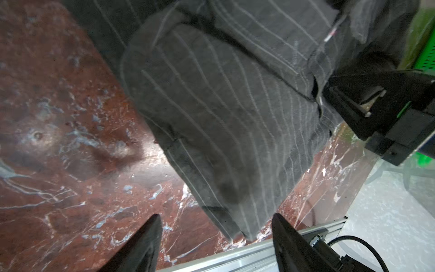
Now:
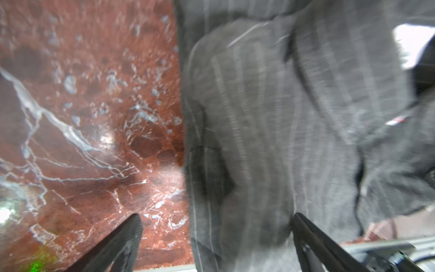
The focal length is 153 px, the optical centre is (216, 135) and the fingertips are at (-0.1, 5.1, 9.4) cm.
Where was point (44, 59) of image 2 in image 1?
out of view
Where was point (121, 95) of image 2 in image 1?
[55, 121]
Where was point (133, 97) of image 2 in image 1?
[71, 123]
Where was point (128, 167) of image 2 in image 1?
[63, 191]
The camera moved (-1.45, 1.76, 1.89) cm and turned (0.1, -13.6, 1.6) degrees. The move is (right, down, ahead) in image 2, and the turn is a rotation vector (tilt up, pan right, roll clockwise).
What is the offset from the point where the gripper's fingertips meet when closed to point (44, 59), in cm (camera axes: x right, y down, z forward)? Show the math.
Match in image 1: out of view, so can't triangulate
Depth ~ 7.7 cm
Right of the camera ~ -8.7 cm
Down from the camera ~ -3.6 cm
Offset = (right, down, depth) - fingertips = (-8.7, -3.6, 7.7) - (-0.1, 5.1, 9.4) = (-8.6, -8.7, -1.7) cm
Between the fingers? no
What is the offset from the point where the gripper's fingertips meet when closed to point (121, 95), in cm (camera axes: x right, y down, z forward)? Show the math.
Match in image 1: (55, 121)
Lens distortion: small
Without the rotation = (55, 121) rotated by (-0.1, 13.6, -1.6) degrees = (117, 127)
Disparity in y = 127 - 95 = 32 px
Pixels from centre = 127 - 135 = -8 px
Depth = (focal length * move down - pixels from centre * move ahead) / disparity = (153 * 1.76 - (-8) * 1.89) / 32 = (269.28 - (-15.12)) / 32 = 284.4 / 32 = 8.9 cm
Right of the camera = (x - centre x) * depth / focal length = (121 - 216) * 8.9 / 153 = -5.5 cm
Down from the camera = (y - centre y) * depth / focal length = (95 - 135) * 8.9 / 153 = -2.3 cm
Offset = (right, down, depth) - fingertips = (-5.5, -2.3, 8.9) - (-0.1, 5.1, 9.4) = (-5.4, -7.4, -0.5) cm
Between the fingers? no
